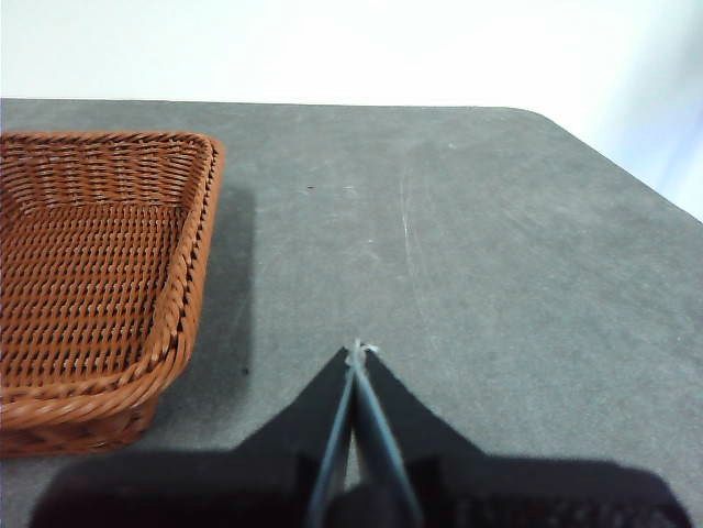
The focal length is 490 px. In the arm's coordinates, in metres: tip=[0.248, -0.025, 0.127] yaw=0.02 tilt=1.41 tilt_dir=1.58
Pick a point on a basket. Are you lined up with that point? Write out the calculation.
Basket: at (108, 211)
Spot straight below the gripper: below the picture
Error right in the picture ~ -0.197 m
Error up in the picture ~ 0.263 m
Picture right, in the arm's axes = (cos(yaw), sin(yaw)) = (cos(0.02), sin(0.02)) = (1.000, 0.020)
Picture up, in the arm's axes = (-sin(yaw), cos(yaw)) = (-0.020, 1.000)
Move = error right * picture right + error up * picture up = -0.197 * (1.000, 0.020) + 0.263 * (-0.020, 1.000) = (-0.202, 0.259) m
Target = tip + move = (0.248, -0.025) + (-0.202, 0.259) = (0.046, 0.234) m
Length of the move = sqrt((-0.202)**2 + 0.259**2) = 0.328 m
Lined up (within 0.02 m)? 0.328 >= 0.02, so no
